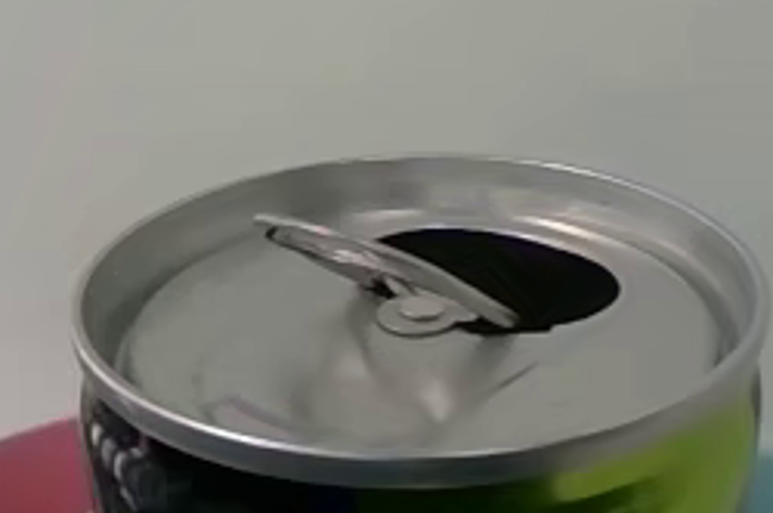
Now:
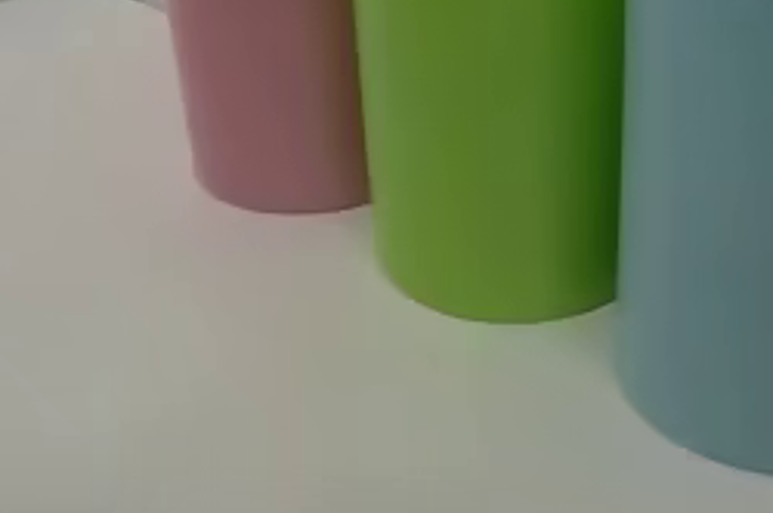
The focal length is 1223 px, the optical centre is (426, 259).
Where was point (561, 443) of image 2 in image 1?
out of view
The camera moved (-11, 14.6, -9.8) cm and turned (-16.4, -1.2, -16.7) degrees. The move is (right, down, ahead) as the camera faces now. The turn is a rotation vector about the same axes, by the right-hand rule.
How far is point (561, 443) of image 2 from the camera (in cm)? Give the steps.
Same point in image 1: out of view, so can't triangulate
Depth ≈ 53.4 cm
